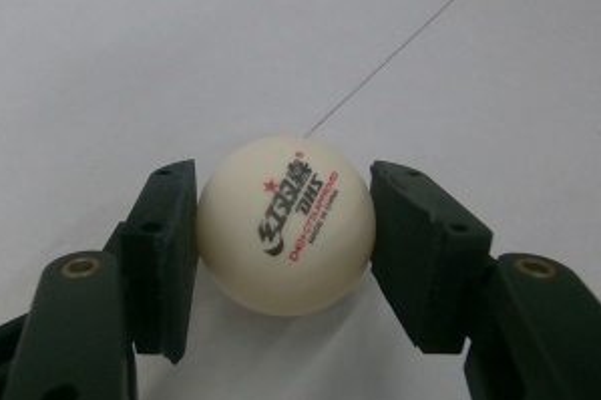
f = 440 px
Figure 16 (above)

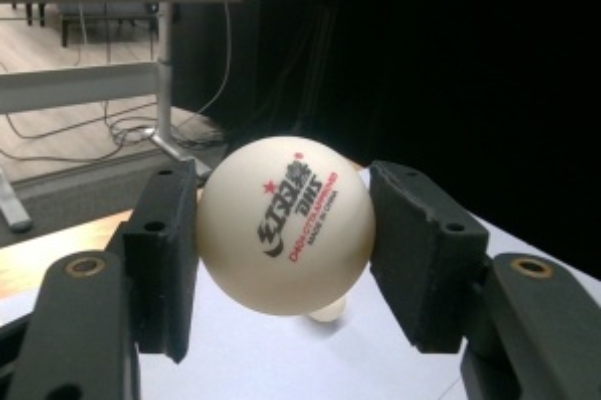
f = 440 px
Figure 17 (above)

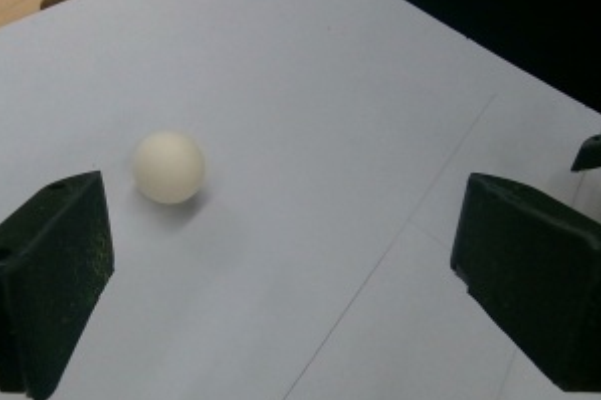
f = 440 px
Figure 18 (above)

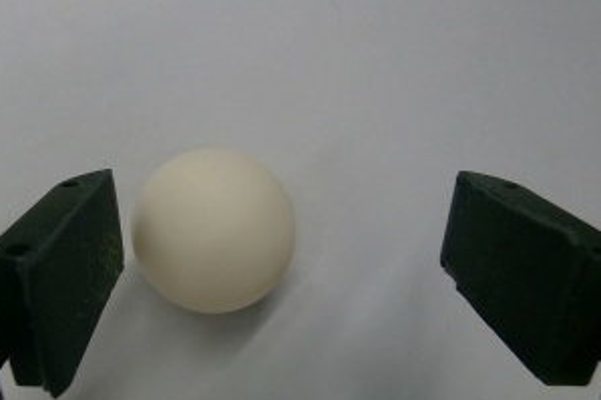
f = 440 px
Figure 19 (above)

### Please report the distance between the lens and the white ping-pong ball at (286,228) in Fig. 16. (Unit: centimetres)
9.0 cm

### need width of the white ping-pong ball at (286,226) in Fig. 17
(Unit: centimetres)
4.3 cm

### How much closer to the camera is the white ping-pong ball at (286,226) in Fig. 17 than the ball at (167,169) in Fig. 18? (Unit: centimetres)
12.7 cm

